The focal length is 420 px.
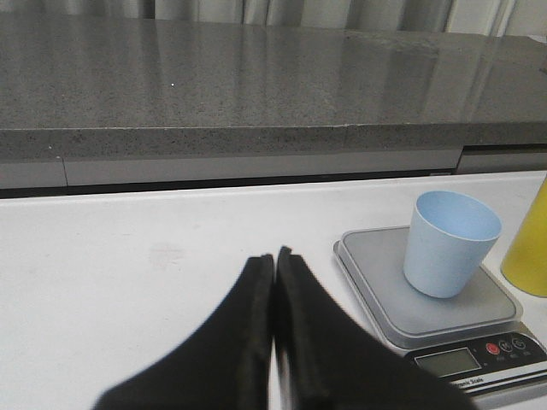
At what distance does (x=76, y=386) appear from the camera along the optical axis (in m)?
0.339

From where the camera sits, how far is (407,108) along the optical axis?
0.662 m

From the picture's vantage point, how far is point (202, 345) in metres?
0.073

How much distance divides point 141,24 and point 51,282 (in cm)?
72.0

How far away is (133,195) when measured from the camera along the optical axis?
567 mm

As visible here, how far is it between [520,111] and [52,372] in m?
0.732

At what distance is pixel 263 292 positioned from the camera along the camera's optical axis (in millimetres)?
100

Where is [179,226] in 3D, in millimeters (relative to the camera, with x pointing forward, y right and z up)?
(519, -118, -50)

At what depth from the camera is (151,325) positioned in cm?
39.5

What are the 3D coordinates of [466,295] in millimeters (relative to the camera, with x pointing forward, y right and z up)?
(412, 187, -106)

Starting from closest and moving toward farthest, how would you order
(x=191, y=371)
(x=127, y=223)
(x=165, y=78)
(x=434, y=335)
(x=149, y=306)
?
(x=191, y=371) → (x=434, y=335) → (x=149, y=306) → (x=127, y=223) → (x=165, y=78)

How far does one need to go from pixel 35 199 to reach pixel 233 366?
56.2 centimetres

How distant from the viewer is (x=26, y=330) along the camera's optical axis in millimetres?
379

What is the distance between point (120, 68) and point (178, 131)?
24.4 cm

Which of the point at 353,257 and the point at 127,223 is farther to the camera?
the point at 127,223

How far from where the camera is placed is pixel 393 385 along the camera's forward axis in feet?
0.201

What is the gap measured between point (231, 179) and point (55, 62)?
1.197 ft

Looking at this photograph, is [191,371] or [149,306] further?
[149,306]

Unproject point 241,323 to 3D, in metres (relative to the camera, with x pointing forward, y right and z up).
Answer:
(0.082, -0.006, -0.027)

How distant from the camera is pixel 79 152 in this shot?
20.48 inches

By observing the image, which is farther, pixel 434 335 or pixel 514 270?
pixel 514 270

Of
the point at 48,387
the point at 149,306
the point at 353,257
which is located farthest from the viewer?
the point at 353,257

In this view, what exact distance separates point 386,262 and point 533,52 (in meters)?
0.936
